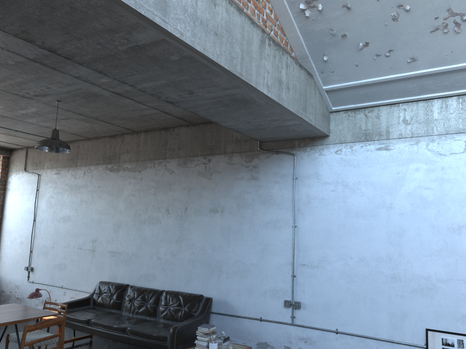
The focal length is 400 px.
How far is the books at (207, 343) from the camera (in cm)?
543.1
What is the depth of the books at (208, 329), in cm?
545.7
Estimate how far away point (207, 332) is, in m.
5.429
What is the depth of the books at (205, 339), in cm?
544.1
